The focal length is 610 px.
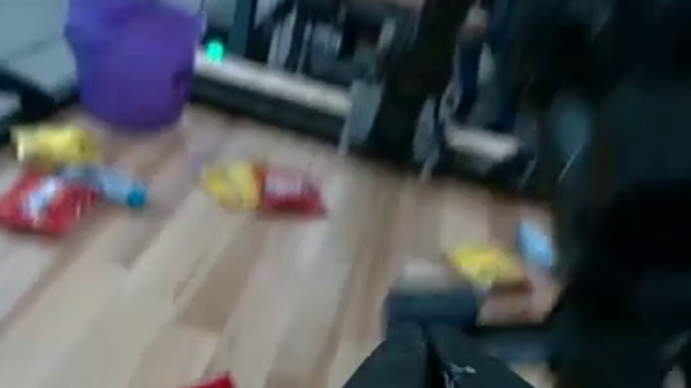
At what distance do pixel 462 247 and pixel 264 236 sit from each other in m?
0.206

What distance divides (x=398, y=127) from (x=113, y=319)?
1.425ft

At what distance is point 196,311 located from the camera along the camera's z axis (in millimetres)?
477

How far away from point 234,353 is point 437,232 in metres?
0.292

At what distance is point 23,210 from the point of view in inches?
20.60

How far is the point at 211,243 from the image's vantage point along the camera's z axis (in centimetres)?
55.4

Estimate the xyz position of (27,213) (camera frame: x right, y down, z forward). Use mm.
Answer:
(-265, 17, 519)

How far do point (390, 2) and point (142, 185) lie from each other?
124.3 centimetres

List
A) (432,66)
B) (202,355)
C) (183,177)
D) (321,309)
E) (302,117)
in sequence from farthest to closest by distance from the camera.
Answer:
(302,117) → (432,66) → (183,177) → (321,309) → (202,355)

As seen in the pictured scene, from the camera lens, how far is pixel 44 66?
9.346 feet

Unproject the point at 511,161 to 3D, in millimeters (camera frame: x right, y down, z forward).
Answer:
(208, -40, 762)

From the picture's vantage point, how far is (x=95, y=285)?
1.566ft

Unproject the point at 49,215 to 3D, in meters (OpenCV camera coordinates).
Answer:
(-0.248, 0.019, 0.523)

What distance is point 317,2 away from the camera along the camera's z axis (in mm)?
1710

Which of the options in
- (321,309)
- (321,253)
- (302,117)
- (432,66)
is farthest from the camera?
(302,117)

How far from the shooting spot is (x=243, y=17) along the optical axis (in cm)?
180.4

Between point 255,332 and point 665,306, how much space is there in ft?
1.118

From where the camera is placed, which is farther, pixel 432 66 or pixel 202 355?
pixel 432 66

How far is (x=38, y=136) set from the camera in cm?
60.6

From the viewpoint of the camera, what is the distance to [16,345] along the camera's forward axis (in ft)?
1.346

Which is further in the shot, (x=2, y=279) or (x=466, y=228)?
(x=466, y=228)

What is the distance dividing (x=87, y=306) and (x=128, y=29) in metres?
0.411
